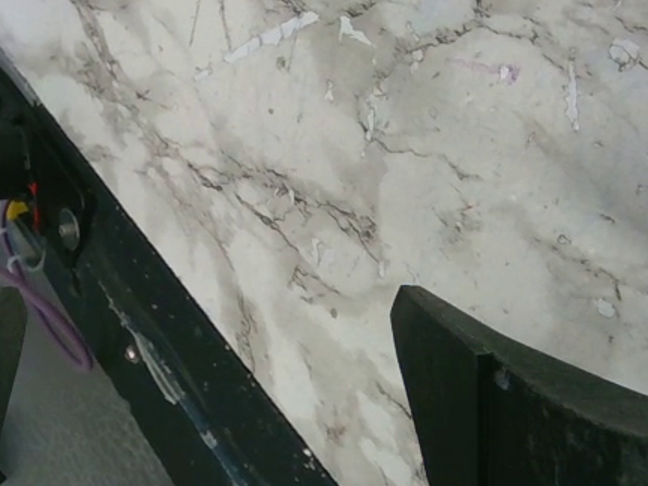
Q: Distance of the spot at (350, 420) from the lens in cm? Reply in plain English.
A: Its depth is about 29.1 cm.
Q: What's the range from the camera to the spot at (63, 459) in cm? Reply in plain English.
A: 55.2 cm from the camera.
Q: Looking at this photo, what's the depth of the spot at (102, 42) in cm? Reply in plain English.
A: Looks like 37.6 cm.
